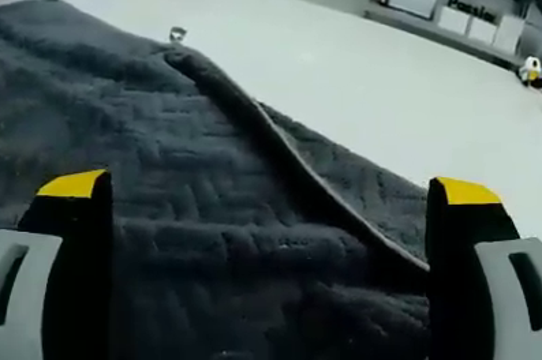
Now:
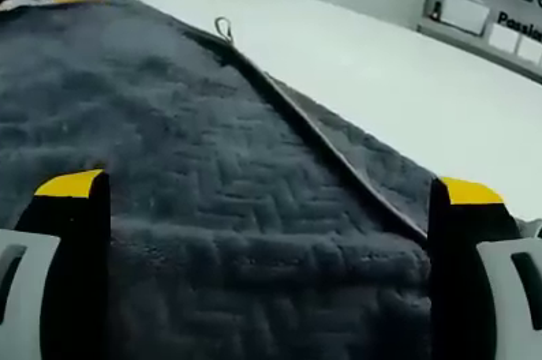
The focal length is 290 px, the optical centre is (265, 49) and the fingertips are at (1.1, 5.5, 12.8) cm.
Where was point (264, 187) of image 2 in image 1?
[193, 178]
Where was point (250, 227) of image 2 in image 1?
[196, 216]
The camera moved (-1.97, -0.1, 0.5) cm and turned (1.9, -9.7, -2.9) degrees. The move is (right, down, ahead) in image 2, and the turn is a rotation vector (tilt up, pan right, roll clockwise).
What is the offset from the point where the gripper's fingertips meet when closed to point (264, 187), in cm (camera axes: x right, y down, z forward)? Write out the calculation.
Match in image 1: (193, 178)
Lens distortion: too large to triangulate
Depth by eye ≈ 17.1 cm
Right of the camera ≈ -0.1 cm
Down from the camera ≈ 8.9 cm
Offset = (right, down, depth) - fingertips = (-0.1, 8.9, 17.1) - (1.1, 5.5, 12.8) = (-1.2, 3.4, 4.3) cm
Is that point where the fingertips would close? no
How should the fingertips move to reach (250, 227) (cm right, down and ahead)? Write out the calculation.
Match in image 1: (196, 216)
Lens distortion: too large to triangulate
Depth by eye ≈ 13.8 cm
Right of the camera ≈ -0.8 cm
Down from the camera ≈ 9.9 cm
Offset = (right, down, depth) - fingertips = (-0.8, 9.9, 13.8) - (1.1, 5.5, 12.8) = (-1.9, 4.4, 1.0) cm
Is that point where the fingertips would close? no
